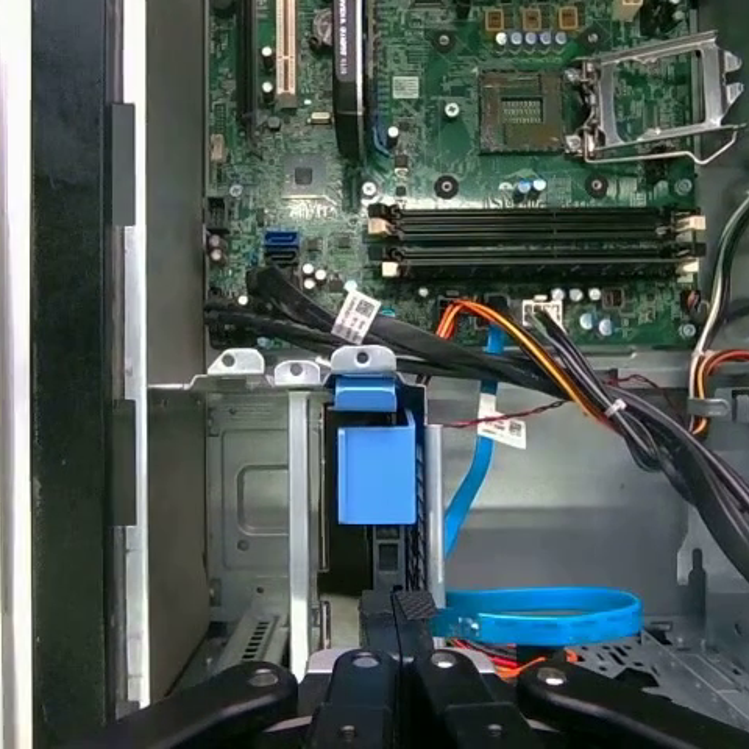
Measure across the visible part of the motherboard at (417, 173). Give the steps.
Real size ≈ 24.4 cm
Opposite edges: (208, 173), (695, 173)
Size in the image = 695 - 208 = 487 px
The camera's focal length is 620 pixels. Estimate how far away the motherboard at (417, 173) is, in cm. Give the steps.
Distance from the camera = focal length * real size / size in the image = 620 * 24.4 / 487 = 31.1 cm
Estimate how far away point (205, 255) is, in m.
0.305
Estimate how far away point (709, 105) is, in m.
0.286
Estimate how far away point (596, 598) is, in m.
0.185
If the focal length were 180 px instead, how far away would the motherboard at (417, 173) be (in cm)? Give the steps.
Distance from the camera = focal length * real size / size in the image = 180 * 24.4 / 487 = 9.0 cm
